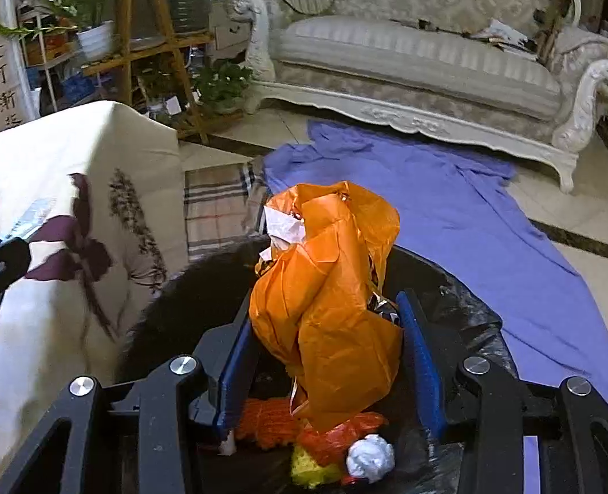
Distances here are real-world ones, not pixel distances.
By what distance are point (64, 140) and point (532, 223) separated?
1.37m

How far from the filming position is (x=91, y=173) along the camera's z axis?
269 millimetres

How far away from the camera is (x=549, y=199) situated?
121.4 cm

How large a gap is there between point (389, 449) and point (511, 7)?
80.49 inches

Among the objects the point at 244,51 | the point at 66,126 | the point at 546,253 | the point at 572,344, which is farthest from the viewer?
the point at 244,51

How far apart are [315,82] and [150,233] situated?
1305 millimetres

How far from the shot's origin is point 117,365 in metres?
0.22

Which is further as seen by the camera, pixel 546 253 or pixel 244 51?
pixel 244 51

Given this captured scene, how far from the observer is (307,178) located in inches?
51.18

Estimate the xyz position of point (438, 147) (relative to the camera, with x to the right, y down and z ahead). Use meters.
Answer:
(0.588, -0.432, 1.428)

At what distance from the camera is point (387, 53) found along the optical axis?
123.6 cm

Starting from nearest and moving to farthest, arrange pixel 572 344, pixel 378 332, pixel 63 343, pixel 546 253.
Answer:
pixel 378 332
pixel 63 343
pixel 572 344
pixel 546 253

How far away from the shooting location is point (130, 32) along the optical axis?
3.411 feet

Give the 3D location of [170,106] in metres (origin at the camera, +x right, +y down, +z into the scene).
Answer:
(-0.624, -0.625, 1.450)

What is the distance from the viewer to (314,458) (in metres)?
0.28

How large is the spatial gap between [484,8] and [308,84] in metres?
1.07

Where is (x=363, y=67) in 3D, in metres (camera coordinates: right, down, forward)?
(0.239, -0.741, 1.317)

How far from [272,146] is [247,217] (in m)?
0.48

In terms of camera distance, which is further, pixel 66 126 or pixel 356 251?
pixel 66 126

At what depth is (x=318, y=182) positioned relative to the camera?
1.29 m

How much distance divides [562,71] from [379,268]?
155.6 centimetres

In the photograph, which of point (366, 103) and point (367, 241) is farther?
point (366, 103)

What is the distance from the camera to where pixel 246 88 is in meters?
1.62
